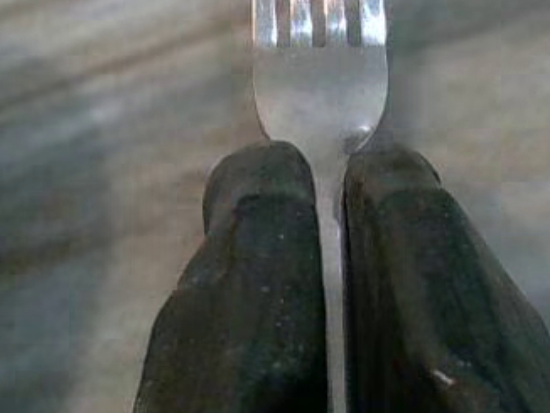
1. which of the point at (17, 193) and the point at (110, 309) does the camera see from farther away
Of the point at (17, 193) and the point at (110, 309), the one with the larger depth is the point at (17, 193).
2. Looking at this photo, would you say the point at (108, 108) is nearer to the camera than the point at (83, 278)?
no
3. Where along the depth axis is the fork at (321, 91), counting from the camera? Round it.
Looking through the camera, the fork at (321, 91) is about 5 inches away.
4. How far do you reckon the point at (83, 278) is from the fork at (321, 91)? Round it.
The straight-line distance between the point at (83, 278) and the fork at (321, 91) is 2 inches.
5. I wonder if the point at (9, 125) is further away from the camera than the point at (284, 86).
yes
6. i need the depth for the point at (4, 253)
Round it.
The camera depth at the point at (4, 253) is 5 inches.
